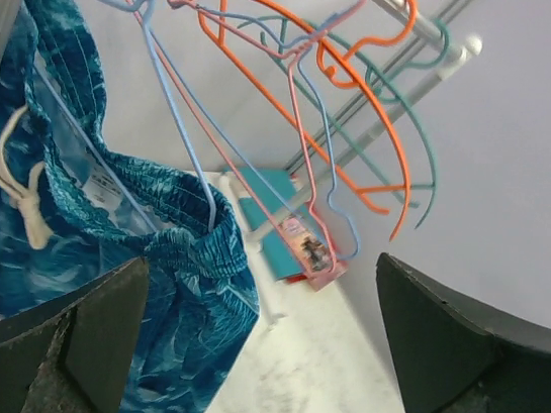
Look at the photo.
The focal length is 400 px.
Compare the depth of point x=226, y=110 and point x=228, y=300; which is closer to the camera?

Point x=228, y=300.

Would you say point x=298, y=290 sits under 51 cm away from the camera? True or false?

False.

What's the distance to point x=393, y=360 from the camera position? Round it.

13 cm.

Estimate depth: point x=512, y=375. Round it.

7 cm.

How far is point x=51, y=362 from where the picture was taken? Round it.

8 cm.

